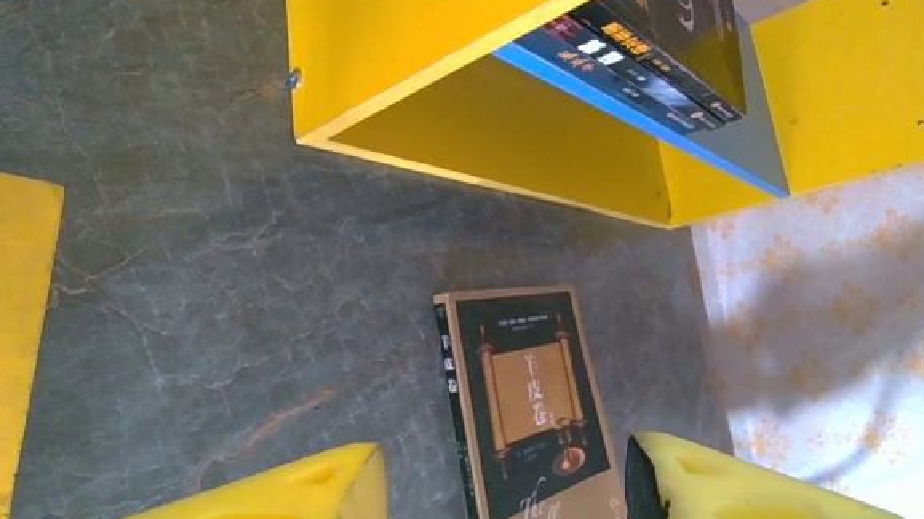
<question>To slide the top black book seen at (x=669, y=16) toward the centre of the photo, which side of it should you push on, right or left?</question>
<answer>right</answer>
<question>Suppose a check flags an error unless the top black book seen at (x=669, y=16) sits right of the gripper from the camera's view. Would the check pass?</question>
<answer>yes</answer>
